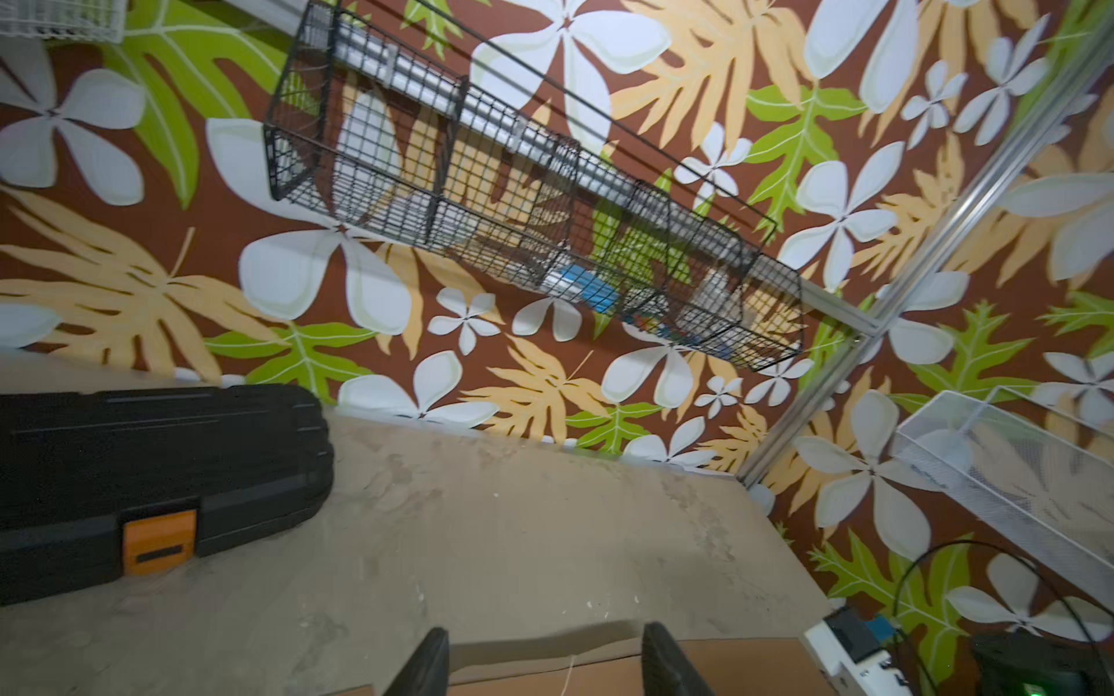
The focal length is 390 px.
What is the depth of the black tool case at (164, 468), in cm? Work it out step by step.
Physical size: about 13.6 cm
Edges: (161, 389), (168, 567)
Size in the image = sqrt((168 - 161)^2 + (567 - 389)^2) = 178 px
Depth = focal length * physical size / size in the image = 390 * 13.6 / 178 = 29.8 cm
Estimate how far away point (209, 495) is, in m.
0.295
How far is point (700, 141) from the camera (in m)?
0.473
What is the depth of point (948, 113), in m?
0.545
